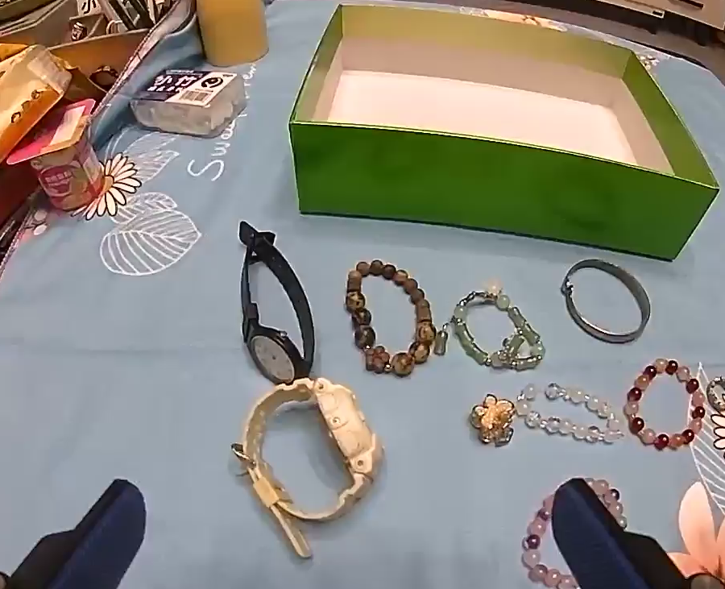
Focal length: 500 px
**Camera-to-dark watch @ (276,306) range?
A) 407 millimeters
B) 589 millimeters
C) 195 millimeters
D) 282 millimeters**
D

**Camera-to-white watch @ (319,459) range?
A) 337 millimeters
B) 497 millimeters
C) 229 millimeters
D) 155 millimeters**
C

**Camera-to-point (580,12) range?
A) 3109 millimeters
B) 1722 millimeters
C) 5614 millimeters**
B

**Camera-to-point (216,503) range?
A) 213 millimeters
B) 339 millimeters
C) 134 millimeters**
A

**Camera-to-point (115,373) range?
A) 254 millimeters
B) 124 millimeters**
A

